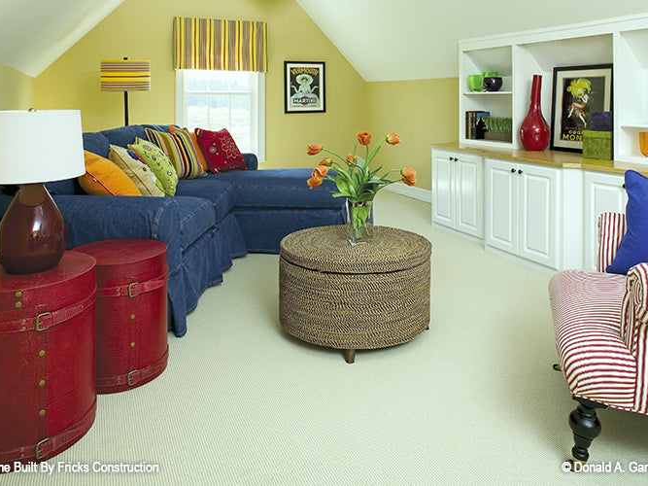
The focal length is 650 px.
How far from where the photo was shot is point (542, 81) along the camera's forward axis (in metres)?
4.92

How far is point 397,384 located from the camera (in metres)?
2.57

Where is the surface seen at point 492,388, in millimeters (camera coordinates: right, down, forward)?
(659, 569, 2515)

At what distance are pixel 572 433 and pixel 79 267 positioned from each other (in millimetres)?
1743

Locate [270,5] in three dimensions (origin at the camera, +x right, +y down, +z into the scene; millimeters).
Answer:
(-619, -2757, 7504)

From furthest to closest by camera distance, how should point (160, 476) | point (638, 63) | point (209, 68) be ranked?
point (209, 68) > point (638, 63) > point (160, 476)

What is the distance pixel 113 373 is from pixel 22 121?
3.28 feet

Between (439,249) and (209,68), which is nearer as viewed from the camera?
(439,249)

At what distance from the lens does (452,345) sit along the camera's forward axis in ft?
9.70

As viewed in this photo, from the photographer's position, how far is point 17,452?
1.97 meters

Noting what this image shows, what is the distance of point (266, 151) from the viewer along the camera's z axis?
782 centimetres

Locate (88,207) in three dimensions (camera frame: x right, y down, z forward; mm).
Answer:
(-1053, -159, 2917)

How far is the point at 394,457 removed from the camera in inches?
80.1

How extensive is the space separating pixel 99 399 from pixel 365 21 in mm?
5329

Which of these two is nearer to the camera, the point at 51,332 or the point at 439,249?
the point at 51,332

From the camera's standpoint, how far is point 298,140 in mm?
7994

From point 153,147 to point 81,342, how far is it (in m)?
2.22

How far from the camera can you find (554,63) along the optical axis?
4.81m

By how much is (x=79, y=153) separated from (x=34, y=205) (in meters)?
0.23

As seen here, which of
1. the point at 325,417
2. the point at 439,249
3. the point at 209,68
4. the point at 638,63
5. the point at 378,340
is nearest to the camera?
the point at 325,417

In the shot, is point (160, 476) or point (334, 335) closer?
point (160, 476)

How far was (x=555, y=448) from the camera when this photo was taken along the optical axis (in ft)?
6.78

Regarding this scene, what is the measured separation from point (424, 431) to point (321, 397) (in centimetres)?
45
